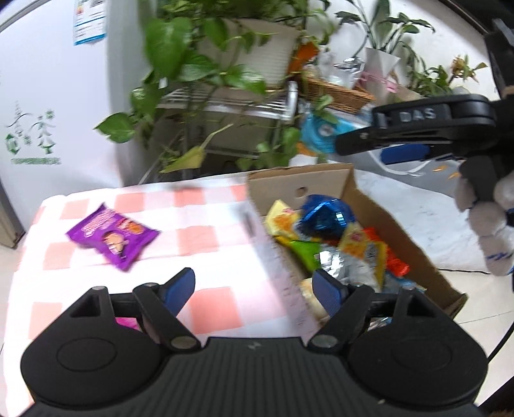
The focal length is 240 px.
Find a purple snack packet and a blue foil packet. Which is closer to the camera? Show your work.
Purple snack packet: at (112, 237), depth ≈ 26.8 cm
Blue foil packet: at (324, 215), depth ≈ 31.1 cm
Compare the depths: 26.8 < 31.1
Closer: purple snack packet
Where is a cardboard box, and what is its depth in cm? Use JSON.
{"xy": [412, 247], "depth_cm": 28.6}
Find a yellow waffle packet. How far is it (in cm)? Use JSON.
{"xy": [283, 221], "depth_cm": 31.9}
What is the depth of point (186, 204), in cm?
39.5
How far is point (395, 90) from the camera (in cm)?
54.1
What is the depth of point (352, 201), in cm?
39.2
